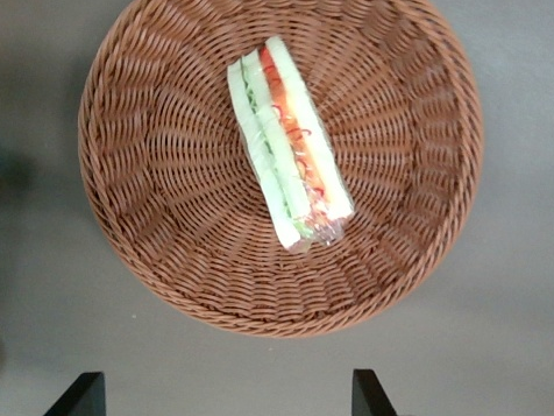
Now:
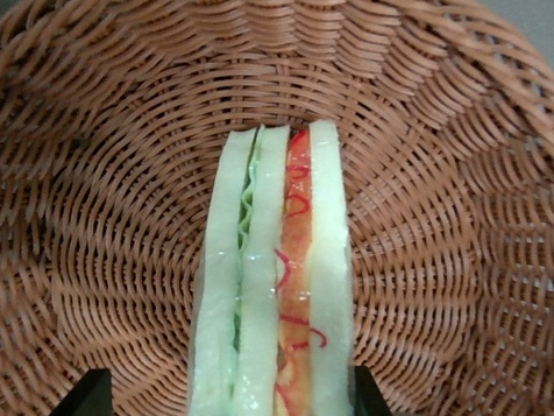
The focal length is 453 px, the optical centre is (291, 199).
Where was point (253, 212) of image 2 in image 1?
[254, 95]
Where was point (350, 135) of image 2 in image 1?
[293, 42]
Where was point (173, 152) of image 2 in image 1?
[202, 93]
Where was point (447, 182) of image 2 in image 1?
[357, 44]
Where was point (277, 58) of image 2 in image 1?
[235, 17]
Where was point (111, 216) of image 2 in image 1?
[184, 146]
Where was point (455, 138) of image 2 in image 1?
[348, 16]
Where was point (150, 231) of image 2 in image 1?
[208, 145]
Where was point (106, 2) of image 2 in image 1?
[141, 24]
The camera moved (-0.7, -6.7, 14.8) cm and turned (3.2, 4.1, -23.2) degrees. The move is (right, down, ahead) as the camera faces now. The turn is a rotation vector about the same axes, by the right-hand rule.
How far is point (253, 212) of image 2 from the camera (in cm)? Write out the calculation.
Match in image 1: (254, 95)
Lens distortion: small
Corrected for the turn = (254, 95) rotated by (-3.2, -4.1, 23.2) degrees = (261, 108)
Parallax in y = 108 - 212 = -104 px
Pixels from centre = 108 - 199 = -91 px
Depth = (focal length * move down - pixels from centre * move ahead) / parallax = (453 * (-6.7) - (-91) * 14.8) / (-104) = (-3035.1 - (-1346.8)) / (-104) = -1688.3 / (-104) = 16.2 cm
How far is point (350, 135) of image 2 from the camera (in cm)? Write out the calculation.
Match in image 1: (293, 42)
Lens distortion: small
Corrected for the turn = (293, 42) rotated by (-3.2, -4.1, 23.2) degrees = (317, 76)
Parallax in y = 76 - 135 = -59 px
Pixels from centre = 76 - 199 = -123 px
Depth = (focal length * move down - pixels from centre * move ahead) / parallax = (453 * (-6.7) - (-123) * 14.8) / (-59) = (-3035.1 - (-1820.4)) / (-59) = -1214.7 / (-59) = 20.6 cm
